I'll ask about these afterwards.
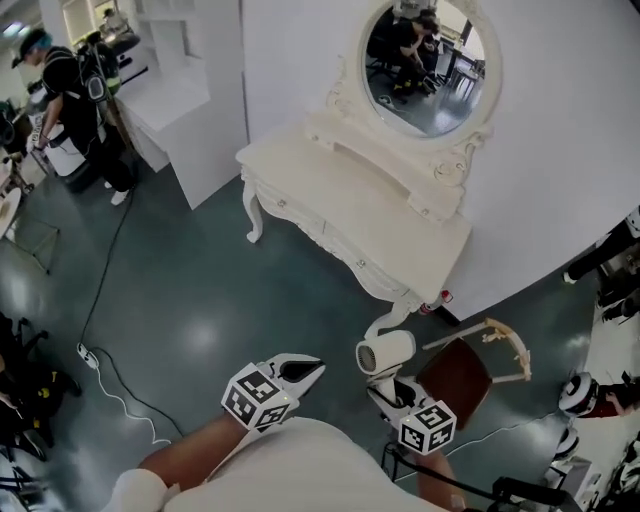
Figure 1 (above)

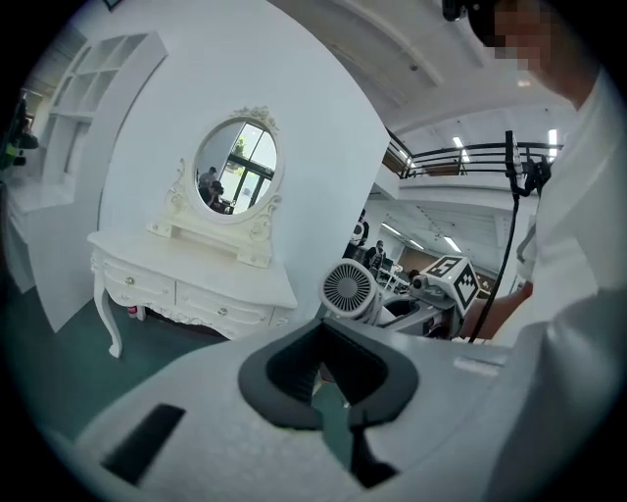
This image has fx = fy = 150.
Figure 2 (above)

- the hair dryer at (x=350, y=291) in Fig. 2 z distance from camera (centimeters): 18.1
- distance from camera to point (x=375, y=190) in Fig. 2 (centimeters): 292.8
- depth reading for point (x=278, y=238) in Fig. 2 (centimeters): 90.7
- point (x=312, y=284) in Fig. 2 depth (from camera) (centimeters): 110.0
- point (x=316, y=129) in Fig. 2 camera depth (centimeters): 78.0
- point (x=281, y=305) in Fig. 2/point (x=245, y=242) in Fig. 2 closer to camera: point (x=281, y=305) in Fig. 2
